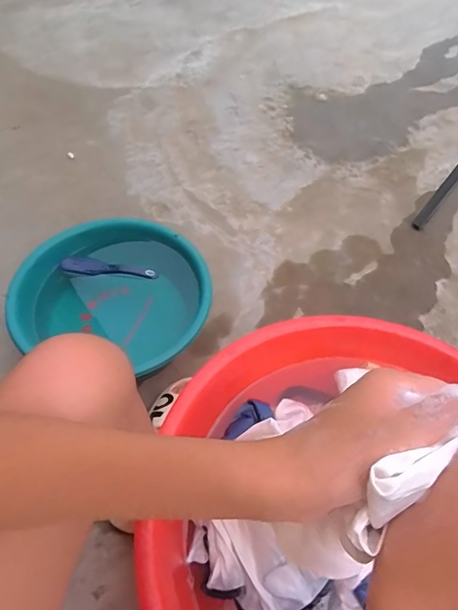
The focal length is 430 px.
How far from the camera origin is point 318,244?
1029 millimetres

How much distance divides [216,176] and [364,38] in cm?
92.5

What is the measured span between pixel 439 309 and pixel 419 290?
58 mm

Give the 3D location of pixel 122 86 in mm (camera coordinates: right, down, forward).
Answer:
(-346, -715, 1396)

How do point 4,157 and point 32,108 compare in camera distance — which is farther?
point 32,108

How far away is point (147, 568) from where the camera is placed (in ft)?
1.59

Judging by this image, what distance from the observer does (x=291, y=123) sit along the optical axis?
4.241 feet

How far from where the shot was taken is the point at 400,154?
1.23 m

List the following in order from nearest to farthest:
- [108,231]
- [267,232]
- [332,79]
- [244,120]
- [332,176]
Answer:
[108,231] → [267,232] → [332,176] → [244,120] → [332,79]

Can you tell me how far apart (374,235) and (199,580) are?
0.82 meters

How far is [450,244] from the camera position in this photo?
1.05m

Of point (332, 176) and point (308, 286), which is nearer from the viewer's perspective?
point (308, 286)

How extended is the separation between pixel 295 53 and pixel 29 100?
90.7cm

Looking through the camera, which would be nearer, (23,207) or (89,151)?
(23,207)

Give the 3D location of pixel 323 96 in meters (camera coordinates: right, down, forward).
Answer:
(0.311, -0.683, 1.400)

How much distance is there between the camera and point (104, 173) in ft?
3.75

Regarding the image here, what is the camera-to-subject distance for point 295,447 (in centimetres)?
20.6

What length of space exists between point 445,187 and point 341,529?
3.122ft

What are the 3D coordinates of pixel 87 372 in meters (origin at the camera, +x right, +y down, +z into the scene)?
(-0.100, 0.048, 0.303)

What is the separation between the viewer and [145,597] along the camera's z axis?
18.55 inches

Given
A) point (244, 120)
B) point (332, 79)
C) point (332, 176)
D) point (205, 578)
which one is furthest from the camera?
point (332, 79)

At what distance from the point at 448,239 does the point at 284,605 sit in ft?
2.89

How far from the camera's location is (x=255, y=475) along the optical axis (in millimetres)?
203
